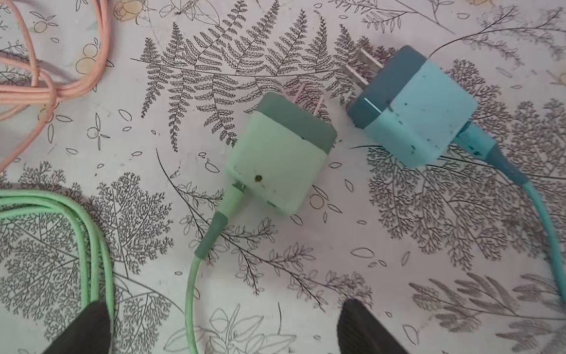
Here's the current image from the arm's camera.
The surface at x=194, y=7 lies at roughly 19 cm from the camera.
Seen from the camera, the surface at x=347, y=309 lies at a depth of 10 cm.
From where the picture was taken, the surface at x=136, y=331 is about 16 cm away.
The depth at the surface at x=258, y=30 is 20 cm.
In this image, the depth of the surface at x=70, y=270 is roughly 16 cm.
A straight line from the surface at x=136, y=331 to the surface at x=390, y=113 would be 16 cm long.
The distance between the camera and the surface at x=390, y=113 comes out to 17 cm.
